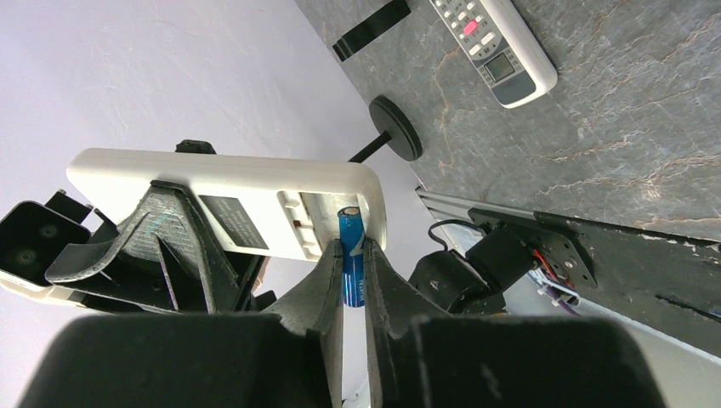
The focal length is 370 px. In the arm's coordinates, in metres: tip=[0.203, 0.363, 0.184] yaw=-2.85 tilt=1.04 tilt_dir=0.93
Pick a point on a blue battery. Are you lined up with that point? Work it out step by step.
Blue battery: at (349, 214)
Going straight down, the gripper lands at: (667, 17)
Offset right in the picture ≈ -0.010 m
Offset up in the picture ≈ 0.022 m (measured in the arm's xy plane; from this camera angle, the point appears below the landing spot)
Picture right, in the arm's axes = (cos(yaw), sin(yaw)) = (cos(-2.85), sin(-2.85)) = (-0.958, -0.287)
Picture up, in the arm's axes = (-sin(yaw), cos(yaw)) = (0.287, -0.958)
Move = offset right × picture right + offset up × picture up = -0.010 × (-0.958, -0.287) + 0.022 × (0.287, -0.958) = (0.016, -0.018) m
New position = tip + move = (0.203, 0.363) + (0.016, -0.018) = (0.219, 0.345) m
Length of the move = √(0.016² + (-0.018)²) = 0.024 m
Lined up (within 0.02 m)? 0.024 ≥ 0.02, so no
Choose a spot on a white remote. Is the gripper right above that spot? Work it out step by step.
White remote: at (484, 21)
Going straight down, the gripper lands at: (667, 17)
Offset right in the picture ≈ -0.070 m
Offset up in the picture ≈ -0.068 m
Picture right, in the arm's axes = (cos(yaw), sin(yaw)) = (cos(-2.85), sin(-2.85)) = (-0.958, -0.287)
Picture up, in the arm's axes = (-sin(yaw), cos(yaw)) = (0.287, -0.958)
Move = offset right × picture right + offset up × picture up = -0.070 × (-0.958, -0.287) + (-0.068) × (0.287, -0.958) = (0.048, 0.085) m
New position = tip + move = (0.203, 0.363) + (0.048, 0.085) = (0.251, 0.448) m
Length of the move = √(0.048² + 0.085²) = 0.098 m
Lined up (within 0.02 m)? 0.098 ≥ 0.02, so no
